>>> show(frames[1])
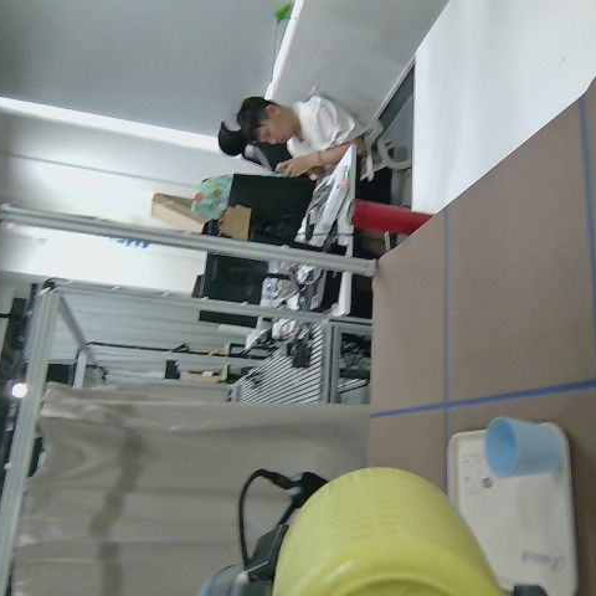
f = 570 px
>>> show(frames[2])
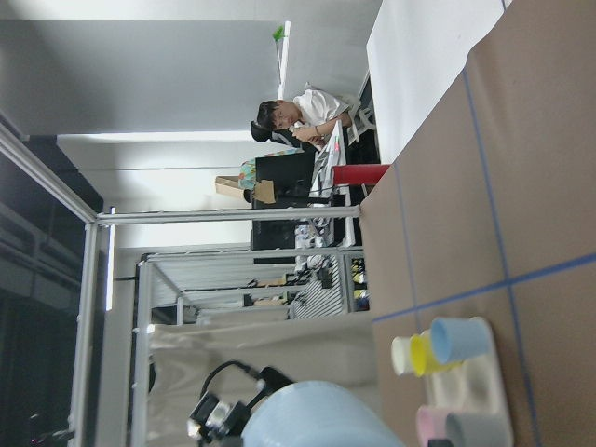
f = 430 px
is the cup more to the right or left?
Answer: right
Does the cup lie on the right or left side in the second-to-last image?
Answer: right
